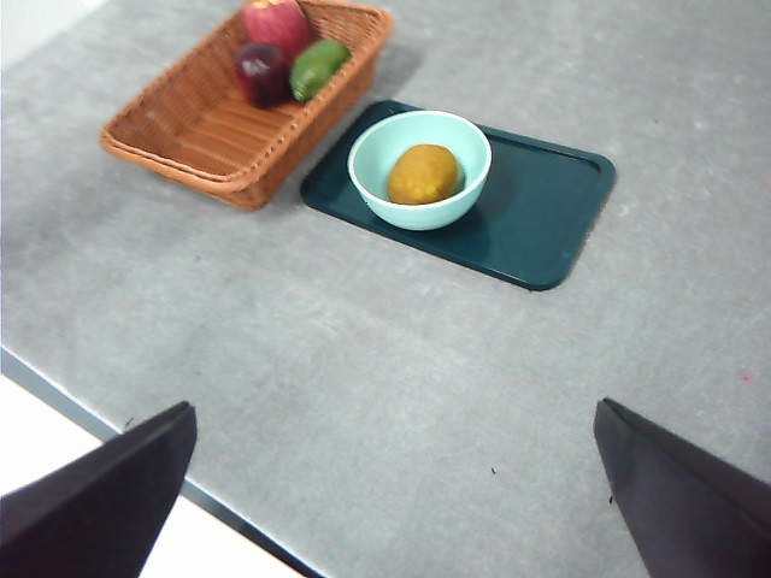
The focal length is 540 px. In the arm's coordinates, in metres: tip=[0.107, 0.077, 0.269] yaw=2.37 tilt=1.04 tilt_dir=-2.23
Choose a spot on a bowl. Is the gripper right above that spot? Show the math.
Bowl: at (472, 147)
Where the gripper would land: below the picture
Gap right in the picture ≈ 0.033 m
Gap up in the picture ≈ 0.333 m
Picture right, in the arm's axes = (cos(yaw), sin(yaw)) = (cos(2.37), sin(2.37)) = (-0.717, 0.697)
Picture up, in the arm's axes = (-sin(yaw), cos(yaw)) = (-0.697, -0.717)
Move = gap right * picture right + gap up * picture up = 0.033 * (-0.717, 0.697) + 0.333 * (-0.697, -0.717) = (-0.256, -0.216) m
Goal = tip + move = (0.107, 0.077) + (-0.256, -0.216) = (-0.149, -0.139) m
Length of the move = sqrt((-0.256)^2 + (-0.216)^2) = 0.335 m
Lined up (within 0.02 m)? 0.335 >= 0.02, so no
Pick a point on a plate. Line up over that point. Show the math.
Plate: at (548, 230)
Where the gripper would land: below the picture
Gap right in the picture ≈ 0.090 m
Gap up in the picture ≈ 0.276 m
Picture right, in the arm's axes = (cos(yaw), sin(yaw)) = (cos(2.37), sin(2.37)) = (-0.717, 0.697)
Picture up, in the arm's axes = (-sin(yaw), cos(yaw)) = (-0.697, -0.717)
Move = gap right * picture right + gap up * picture up = 0.090 * (-0.717, 0.697) + 0.276 * (-0.697, -0.717) = (-0.257, -0.135) m
Goal = tip + move = (0.107, 0.077) + (-0.257, -0.135) = (-0.150, -0.058) m
Length of the move = sqrt((-0.257)^2 + (-0.135)^2) = 0.290 m
Lined up already (within 0.02 m)? 0.290 >= 0.02, so no
